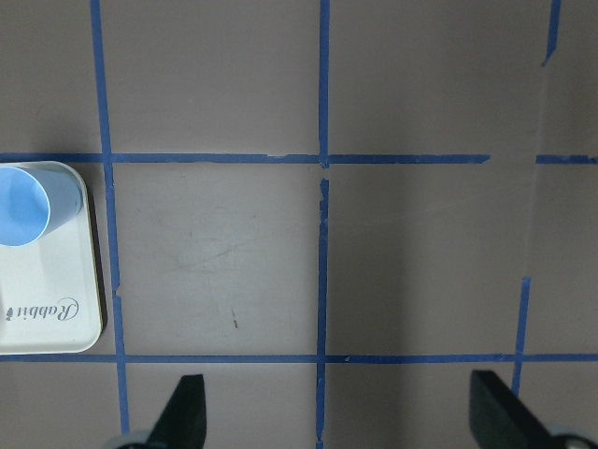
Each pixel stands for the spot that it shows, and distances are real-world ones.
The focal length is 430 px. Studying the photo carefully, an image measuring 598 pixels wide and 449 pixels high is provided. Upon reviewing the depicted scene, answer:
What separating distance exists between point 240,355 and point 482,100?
406 mm

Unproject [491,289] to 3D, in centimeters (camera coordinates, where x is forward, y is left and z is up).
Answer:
(51.4, -22.5, -7.5)

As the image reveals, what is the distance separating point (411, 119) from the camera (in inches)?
18.84

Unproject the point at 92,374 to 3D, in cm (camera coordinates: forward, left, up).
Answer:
(52.9, 25.6, -18.1)

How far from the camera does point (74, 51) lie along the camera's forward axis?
46.3 centimetres

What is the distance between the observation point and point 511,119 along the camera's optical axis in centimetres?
48.0

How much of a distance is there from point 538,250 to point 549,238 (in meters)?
0.019

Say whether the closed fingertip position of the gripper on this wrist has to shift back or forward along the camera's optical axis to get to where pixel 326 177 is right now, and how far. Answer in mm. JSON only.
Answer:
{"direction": "forward", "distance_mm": 329}

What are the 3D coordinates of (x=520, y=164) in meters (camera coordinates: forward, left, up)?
(0.489, -0.247, 0.070)

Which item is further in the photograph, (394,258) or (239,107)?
(394,258)

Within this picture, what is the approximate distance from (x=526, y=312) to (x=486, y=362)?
77 millimetres

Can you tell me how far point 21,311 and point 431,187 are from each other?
0.502 m

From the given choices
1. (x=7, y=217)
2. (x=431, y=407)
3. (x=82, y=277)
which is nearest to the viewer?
(x=7, y=217)

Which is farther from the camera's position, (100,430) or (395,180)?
(100,430)

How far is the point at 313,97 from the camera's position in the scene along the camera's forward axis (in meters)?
0.474

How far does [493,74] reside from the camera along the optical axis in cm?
47.1

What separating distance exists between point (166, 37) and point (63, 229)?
0.244 metres

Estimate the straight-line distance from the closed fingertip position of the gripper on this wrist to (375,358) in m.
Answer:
0.391

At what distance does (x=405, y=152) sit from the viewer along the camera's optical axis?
1.592ft

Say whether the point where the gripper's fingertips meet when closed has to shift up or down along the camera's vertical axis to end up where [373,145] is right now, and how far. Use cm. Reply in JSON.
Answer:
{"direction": "up", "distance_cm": 14.8}

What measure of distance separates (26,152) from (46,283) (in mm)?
152

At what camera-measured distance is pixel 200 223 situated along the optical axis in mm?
497

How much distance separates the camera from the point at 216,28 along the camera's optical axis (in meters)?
0.460

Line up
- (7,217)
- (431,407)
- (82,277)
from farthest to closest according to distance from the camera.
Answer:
(431,407) > (82,277) > (7,217)

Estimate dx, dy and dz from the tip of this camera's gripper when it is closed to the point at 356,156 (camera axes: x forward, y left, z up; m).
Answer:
(0.325, -0.049, 0.135)

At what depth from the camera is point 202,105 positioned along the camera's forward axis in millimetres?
474

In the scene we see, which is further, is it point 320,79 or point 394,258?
point 394,258
